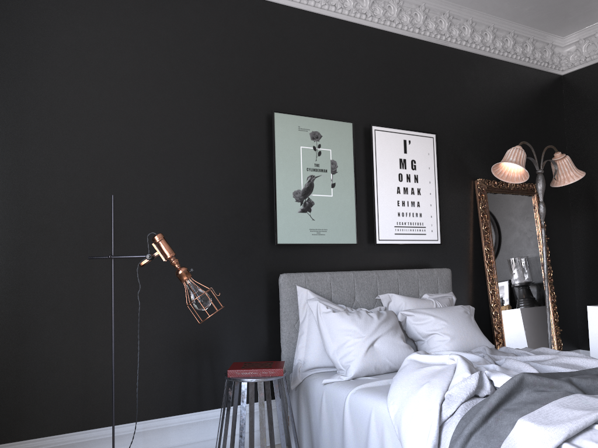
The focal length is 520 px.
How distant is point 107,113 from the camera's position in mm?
3546

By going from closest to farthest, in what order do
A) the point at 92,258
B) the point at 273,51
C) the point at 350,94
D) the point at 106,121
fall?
the point at 92,258 → the point at 106,121 → the point at 273,51 → the point at 350,94

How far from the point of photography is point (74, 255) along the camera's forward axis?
3.38m

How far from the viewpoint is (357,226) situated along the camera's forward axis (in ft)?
14.6

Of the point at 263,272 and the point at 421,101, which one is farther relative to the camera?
the point at 421,101

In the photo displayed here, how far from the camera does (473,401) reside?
257 cm

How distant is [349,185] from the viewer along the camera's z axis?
443 cm

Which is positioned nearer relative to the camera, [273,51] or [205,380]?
[205,380]

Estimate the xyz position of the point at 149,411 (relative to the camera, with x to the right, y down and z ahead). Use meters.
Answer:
(-1.02, 1.21, 3.54)

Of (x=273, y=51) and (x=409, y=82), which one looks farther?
(x=409, y=82)

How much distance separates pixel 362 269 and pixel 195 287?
1.93 metres

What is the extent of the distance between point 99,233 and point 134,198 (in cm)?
34

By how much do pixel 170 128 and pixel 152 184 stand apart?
44 centimetres

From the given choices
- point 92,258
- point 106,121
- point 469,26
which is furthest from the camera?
point 469,26

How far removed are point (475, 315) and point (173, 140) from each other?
131 inches

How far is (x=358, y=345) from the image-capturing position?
353cm

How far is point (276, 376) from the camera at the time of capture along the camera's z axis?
10.5 ft

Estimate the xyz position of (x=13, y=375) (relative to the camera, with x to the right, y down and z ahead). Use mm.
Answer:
(-1747, 866, 3164)

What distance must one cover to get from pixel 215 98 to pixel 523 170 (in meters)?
2.70

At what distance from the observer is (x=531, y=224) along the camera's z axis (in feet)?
18.2

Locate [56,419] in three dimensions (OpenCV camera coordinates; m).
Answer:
(-1.53, 1.17, 3.26)

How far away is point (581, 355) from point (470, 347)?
0.76 m

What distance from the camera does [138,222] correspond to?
11.8 ft
